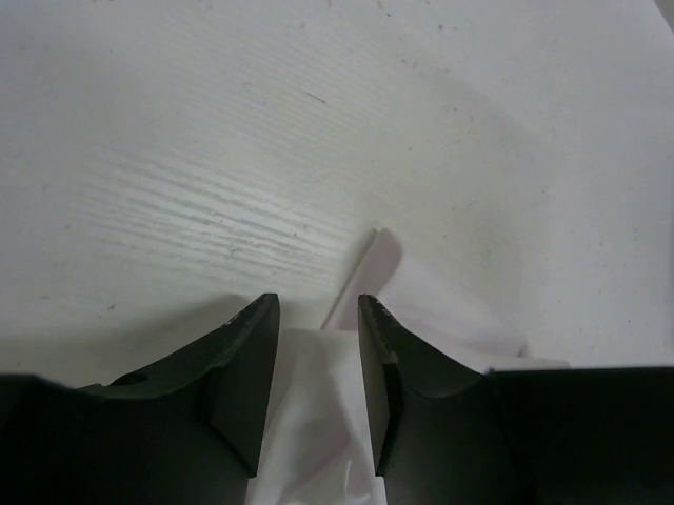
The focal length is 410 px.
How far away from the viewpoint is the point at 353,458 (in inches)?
6.07

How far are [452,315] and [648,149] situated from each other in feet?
1.149

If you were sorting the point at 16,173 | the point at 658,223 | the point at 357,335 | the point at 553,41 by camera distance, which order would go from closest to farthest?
the point at 16,173 < the point at 357,335 < the point at 553,41 < the point at 658,223

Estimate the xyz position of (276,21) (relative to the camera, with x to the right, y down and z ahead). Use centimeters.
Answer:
(-2.1, -9.5, 16.3)

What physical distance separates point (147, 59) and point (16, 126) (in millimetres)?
45

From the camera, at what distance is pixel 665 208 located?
431 millimetres

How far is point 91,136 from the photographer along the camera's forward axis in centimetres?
12.6

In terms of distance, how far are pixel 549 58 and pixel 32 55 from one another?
12.08 inches

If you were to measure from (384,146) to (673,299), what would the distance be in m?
0.442

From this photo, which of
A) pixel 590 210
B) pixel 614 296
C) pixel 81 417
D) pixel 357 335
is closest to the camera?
pixel 81 417

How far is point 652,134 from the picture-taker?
0.407 meters

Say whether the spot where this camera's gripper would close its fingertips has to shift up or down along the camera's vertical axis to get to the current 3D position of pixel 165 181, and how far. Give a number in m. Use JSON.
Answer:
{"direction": "up", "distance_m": 0.043}

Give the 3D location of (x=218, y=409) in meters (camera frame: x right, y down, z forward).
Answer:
(-0.020, 0.028, 0.075)

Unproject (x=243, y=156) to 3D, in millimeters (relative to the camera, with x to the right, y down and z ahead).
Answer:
(-32, -39, 155)

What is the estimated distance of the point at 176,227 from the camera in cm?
14.1

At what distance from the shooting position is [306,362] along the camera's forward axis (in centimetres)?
15.6

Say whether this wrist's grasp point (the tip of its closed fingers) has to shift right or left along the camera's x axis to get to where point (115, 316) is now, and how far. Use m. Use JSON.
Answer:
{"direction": "left", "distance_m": 0.064}

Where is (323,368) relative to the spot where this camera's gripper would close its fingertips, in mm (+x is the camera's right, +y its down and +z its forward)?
(3, 25, 6)

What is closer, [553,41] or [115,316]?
[115,316]

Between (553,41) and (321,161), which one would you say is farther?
(553,41)

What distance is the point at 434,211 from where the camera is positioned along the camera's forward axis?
0.218 meters

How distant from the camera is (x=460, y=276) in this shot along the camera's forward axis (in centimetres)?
23.0

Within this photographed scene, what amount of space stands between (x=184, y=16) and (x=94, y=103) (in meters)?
0.046

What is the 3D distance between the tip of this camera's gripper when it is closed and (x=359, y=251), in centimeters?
4.7

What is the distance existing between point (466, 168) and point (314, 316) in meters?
0.128

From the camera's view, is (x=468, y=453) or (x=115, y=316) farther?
(x=115, y=316)

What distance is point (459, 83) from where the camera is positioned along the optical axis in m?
0.230
